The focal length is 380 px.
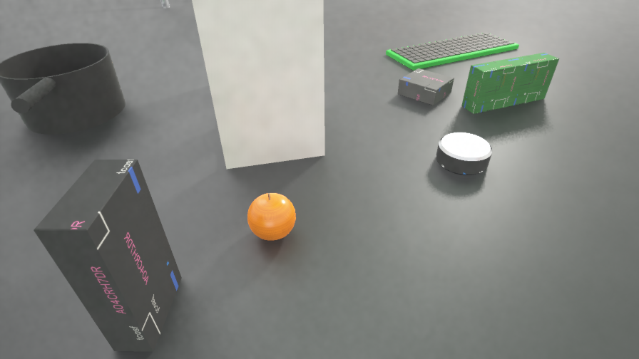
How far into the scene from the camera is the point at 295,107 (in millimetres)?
606

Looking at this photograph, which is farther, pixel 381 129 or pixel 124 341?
pixel 381 129

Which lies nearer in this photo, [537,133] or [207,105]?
[537,133]

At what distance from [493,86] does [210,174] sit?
57.3cm

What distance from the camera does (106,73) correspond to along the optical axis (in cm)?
76.5

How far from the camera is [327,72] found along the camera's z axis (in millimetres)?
976

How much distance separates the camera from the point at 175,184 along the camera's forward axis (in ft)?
2.017

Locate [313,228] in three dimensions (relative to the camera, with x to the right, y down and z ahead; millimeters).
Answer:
(-8, 68, 531)

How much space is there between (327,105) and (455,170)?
32.8cm

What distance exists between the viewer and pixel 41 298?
44.7cm

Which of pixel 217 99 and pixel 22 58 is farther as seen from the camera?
pixel 22 58

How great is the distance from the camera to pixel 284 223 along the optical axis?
0.484m

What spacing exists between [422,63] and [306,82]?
0.505 m

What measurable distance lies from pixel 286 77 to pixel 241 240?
0.816ft

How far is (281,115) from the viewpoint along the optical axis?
609mm

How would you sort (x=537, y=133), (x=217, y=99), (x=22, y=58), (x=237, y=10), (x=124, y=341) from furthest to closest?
1. (x=22, y=58)
2. (x=537, y=133)
3. (x=217, y=99)
4. (x=237, y=10)
5. (x=124, y=341)

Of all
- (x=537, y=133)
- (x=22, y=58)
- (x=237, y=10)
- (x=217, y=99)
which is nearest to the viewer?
(x=237, y=10)

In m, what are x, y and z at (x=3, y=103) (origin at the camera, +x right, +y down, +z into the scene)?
(-0.716, -0.172, 0.864)

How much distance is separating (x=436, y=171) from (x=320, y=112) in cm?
21.4

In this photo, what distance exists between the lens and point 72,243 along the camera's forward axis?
0.295 m

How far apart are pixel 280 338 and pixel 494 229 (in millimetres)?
323

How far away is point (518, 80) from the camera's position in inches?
30.47

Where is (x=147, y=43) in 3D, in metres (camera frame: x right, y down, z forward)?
(-0.537, -0.426, 1.189)
